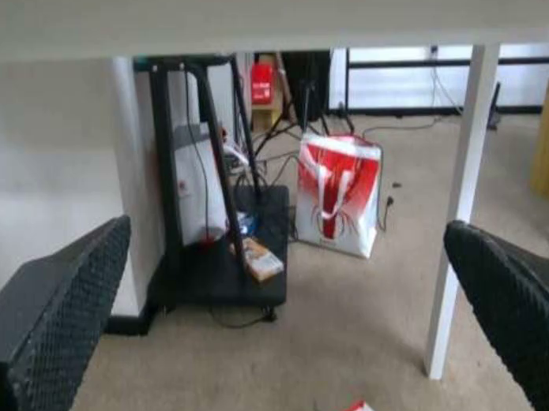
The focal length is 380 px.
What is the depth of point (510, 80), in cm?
268.8
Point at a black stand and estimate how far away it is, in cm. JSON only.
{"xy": [203, 274], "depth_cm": 116.9}
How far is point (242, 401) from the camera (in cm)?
90.0
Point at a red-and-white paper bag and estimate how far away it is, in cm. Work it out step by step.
Pixel: (340, 166)
Edge pixels: (297, 193), (379, 198)
Apparent size = √((379 - 297)² + (198 - 193)²) = 82 px
Real size ≈ 28.1 cm
Depth = focal length · real size / apparent size = 380 · 28.1 / 82 = 130.2 cm
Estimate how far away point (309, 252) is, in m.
1.396
